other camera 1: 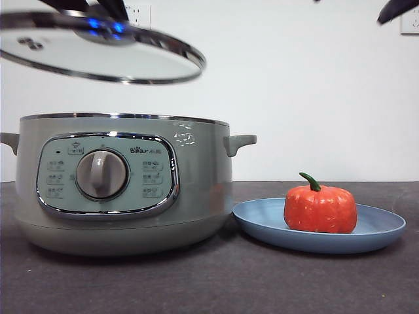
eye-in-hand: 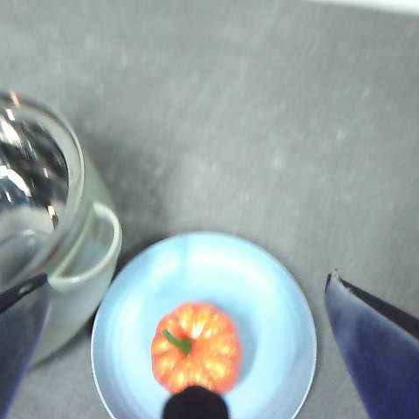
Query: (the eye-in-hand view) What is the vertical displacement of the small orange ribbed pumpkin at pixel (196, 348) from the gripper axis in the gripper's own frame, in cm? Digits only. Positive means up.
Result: -14.7
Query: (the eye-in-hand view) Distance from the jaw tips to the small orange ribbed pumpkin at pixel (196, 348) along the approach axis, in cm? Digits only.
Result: 13.8
